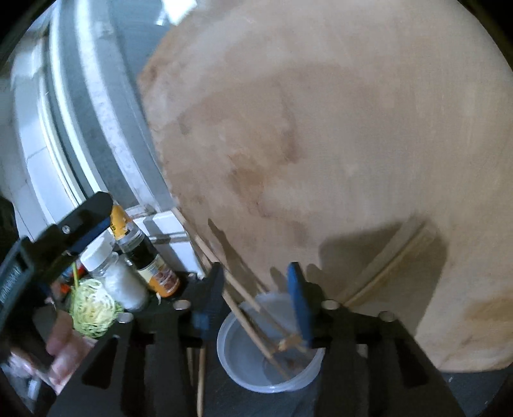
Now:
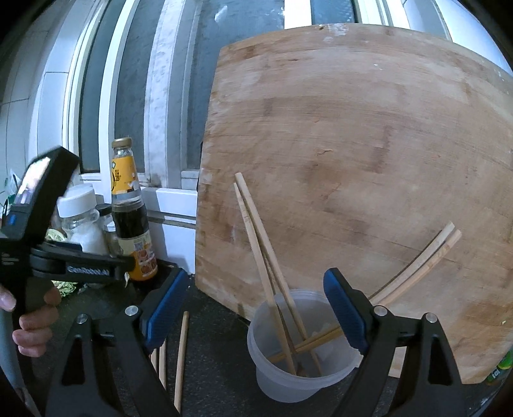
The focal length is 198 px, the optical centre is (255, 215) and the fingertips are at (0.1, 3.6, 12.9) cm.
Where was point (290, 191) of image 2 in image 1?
[229, 202]
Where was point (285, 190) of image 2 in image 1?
[226, 201]
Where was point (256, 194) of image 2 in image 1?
[209, 209]
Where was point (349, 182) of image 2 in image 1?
[271, 181]
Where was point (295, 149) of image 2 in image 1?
[217, 160]
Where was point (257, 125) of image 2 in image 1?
[184, 145]
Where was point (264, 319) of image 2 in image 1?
[236, 328]
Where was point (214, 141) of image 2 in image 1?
[166, 168]
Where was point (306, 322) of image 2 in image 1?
[285, 320]
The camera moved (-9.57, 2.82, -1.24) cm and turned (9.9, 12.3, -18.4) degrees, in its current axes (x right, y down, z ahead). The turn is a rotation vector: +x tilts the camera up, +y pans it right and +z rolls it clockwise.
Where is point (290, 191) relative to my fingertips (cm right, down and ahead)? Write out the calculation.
Match in image 1: (229, 202)
Lens distortion: small
Corrected for the turn = (229, 202) rotated by (-9.9, -12.3, 18.4) degrees = (185, 221)
Parallax in x = 185 - 290 = -105 px
Pixels from centre = 185 - 255 = -70 px
Depth = (focal length · move right - pixels from centre · move ahead) / parallax = (198 · (-9.57) - (-70) · (-1.24)) / (-105) = (-1894.86 - 86.8) / (-105) = -1981.66 / (-105) = 18.9 cm
Right of the camera = (x - centre x) · depth / focal length = (290 - 255) · 18.9 / 198 = 3.3 cm
Down from the camera = (y - centre y) · depth / focal length = (191 - 215) · 18.9 / 198 = -2.3 cm
From the fingertips = (right, down, depth) - fingertips = (3.3, -2.3, 18.9) - (0.1, 3.6, 12.9) = (3.2, -5.9, 6.0) cm
If I closed now, would that point be between the fingertips? no
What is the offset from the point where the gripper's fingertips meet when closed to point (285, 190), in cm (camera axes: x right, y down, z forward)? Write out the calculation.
Match in image 1: (226, 201)
Lens distortion: small
Corrected for the turn = (226, 201) rotated by (-9.9, -12.3, 18.4) degrees = (182, 219)
Parallax in x = 182 - 285 = -103 px
Pixels from centre = 182 - 255 = -73 px
Depth = (focal length · move right - pixels from centre · move ahead) / parallax = (198 · (-9.57) - (-73) · (-1.24)) / (-103) = (-1894.86 - 90.52) / (-103) = -1985.38 / (-103) = 19.3 cm
Right of the camera = (x - centre x) · depth / focal length = (285 - 255) · 19.3 / 198 = 2.9 cm
Down from the camera = (y - centre y) · depth / focal length = (190 - 215) · 19.3 / 198 = -2.4 cm
From the fingertips = (right, down, depth) - fingertips = (2.9, -2.4, 19.3) - (0.1, 3.6, 12.9) = (2.8, -6.0, 6.4) cm
If I closed now, would that point be between the fingertips? no
